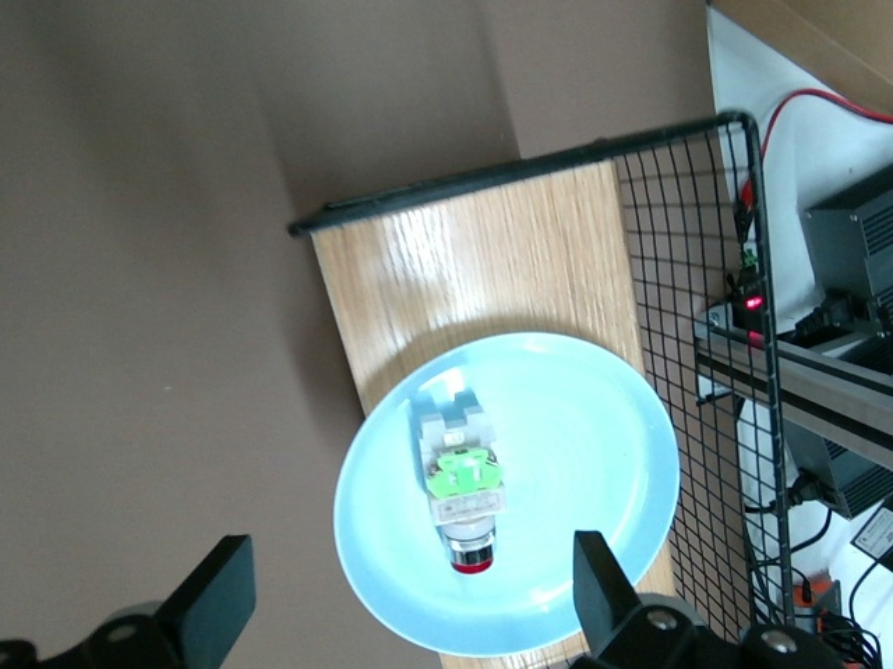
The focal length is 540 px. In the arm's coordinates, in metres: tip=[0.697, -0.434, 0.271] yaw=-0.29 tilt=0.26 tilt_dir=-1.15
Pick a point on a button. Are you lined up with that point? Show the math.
Button: at (456, 488)
Going straight down, the gripper lands at: (392, 410)
Offset right in the picture ~ 0.028 m
Offset up in the picture ~ -0.035 m
Picture right, in the arm's axes = (cos(yaw), sin(yaw)) = (cos(-0.29), sin(-0.29)) = (0.958, -0.286)
Picture up, in the arm's axes = (-sin(yaw), cos(yaw)) = (0.286, 0.958)
Move = offset right * picture right + offset up * picture up = 0.028 * (0.958, -0.286) + (-0.035) * (0.286, 0.958) = (0.017, -0.042) m
New position = tip + move = (0.697, -0.434) + (0.017, -0.042) = (0.714, -0.476) m
Length of the move = sqrt(0.017**2 + (-0.042)**2) = 0.045 m
Lined up (within 0.02 m)? 0.045 >= 0.02, so no
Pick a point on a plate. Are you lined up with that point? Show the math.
Plate: at (571, 460)
Going straight down, the gripper lands at: (392, 410)
Offset right in the picture ~ 0.099 m
Offset up in the picture ~ -0.047 m
Picture right, in the arm's axes = (cos(yaw), sin(yaw)) = (cos(-0.29), sin(-0.29)) = (0.958, -0.286)
Picture up, in the arm's axes = (-sin(yaw), cos(yaw)) = (0.286, 0.958)
Move = offset right * picture right + offset up * picture up = 0.099 * (0.958, -0.286) + (-0.047) * (0.286, 0.958) = (0.081, -0.073) m
New position = tip + move = (0.697, -0.434) + (0.081, -0.073) = (0.778, -0.507) m
Length of the move = sqrt(0.081**2 + (-0.073)**2) = 0.109 m
Lined up (within 0.02 m)? 0.109 >= 0.02, so no
